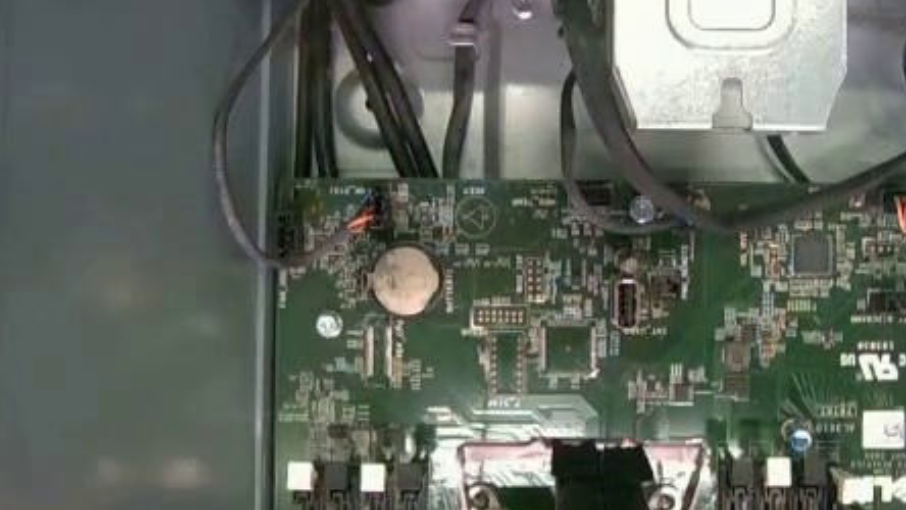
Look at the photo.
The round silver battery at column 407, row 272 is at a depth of 24 centimetres.
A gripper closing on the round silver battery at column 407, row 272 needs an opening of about 2 centimetres.
